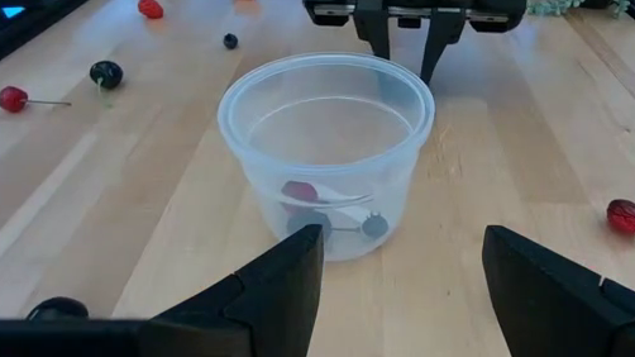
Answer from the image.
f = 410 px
Input: To start with the rightmost of the two items in the image, which should the arm pick up, the shrivelled dark fruit @ (375, 225) or the red berry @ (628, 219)?
Output: The red berry
Input: Which of the two gets the larger horizontal pixel coordinate, the red berry or the shrivelled dark fruit @ (375, 225)?
Output: The red berry
